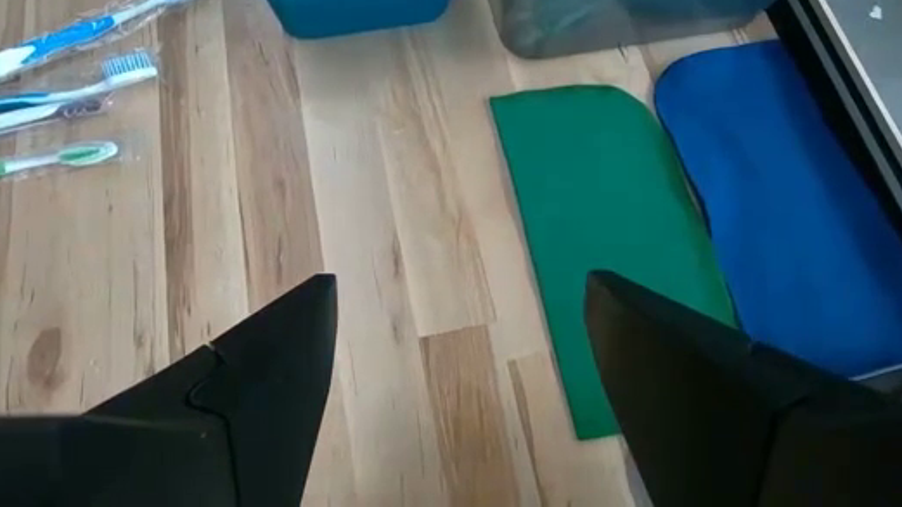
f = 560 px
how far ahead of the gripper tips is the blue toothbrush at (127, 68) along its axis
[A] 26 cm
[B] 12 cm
[A] 26 cm
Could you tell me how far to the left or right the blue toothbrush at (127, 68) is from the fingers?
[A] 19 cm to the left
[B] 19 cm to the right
[A] 19 cm to the left
